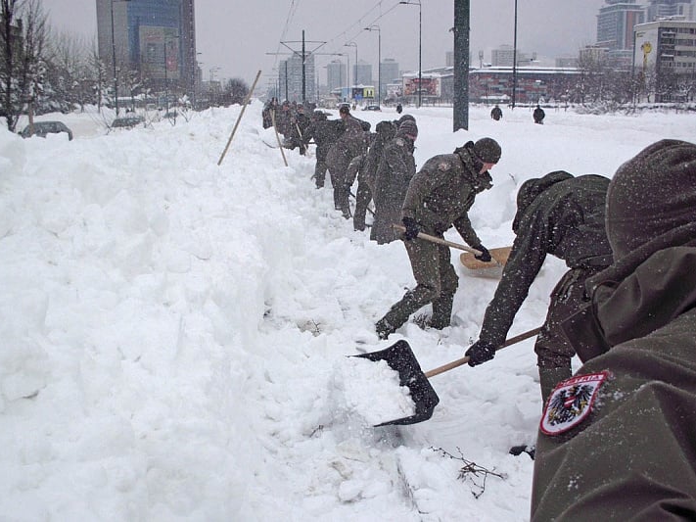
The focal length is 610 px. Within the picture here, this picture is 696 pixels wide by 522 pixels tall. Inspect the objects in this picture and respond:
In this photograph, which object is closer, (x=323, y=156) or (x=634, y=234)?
(x=634, y=234)

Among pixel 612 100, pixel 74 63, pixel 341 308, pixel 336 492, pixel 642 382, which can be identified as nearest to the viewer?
pixel 642 382

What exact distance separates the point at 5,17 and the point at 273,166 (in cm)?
597

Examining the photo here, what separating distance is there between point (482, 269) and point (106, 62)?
37156 millimetres

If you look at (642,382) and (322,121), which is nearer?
(642,382)

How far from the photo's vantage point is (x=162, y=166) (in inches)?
275

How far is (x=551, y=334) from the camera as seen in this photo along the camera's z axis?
3390 mm

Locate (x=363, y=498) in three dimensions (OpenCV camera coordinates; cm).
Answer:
(8, 118, 301)

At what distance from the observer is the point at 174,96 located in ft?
119

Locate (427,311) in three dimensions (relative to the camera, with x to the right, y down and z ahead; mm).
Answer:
(762, 489, 5873)

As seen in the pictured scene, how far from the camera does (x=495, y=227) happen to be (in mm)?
8272

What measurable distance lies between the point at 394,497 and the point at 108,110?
39844mm

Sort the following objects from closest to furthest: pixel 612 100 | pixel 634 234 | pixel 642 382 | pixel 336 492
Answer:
pixel 642 382, pixel 634 234, pixel 336 492, pixel 612 100

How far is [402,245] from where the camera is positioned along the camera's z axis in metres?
7.19

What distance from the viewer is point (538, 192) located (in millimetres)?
3481

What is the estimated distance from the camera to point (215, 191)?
24.4 ft

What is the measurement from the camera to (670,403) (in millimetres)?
837

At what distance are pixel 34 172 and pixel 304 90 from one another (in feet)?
120

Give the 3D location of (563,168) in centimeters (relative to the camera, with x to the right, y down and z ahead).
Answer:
(334, -143, 954)

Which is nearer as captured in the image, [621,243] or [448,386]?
[621,243]

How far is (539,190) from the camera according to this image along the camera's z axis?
11.4 ft

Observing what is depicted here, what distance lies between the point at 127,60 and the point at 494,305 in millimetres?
48018

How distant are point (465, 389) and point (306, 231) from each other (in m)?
5.57
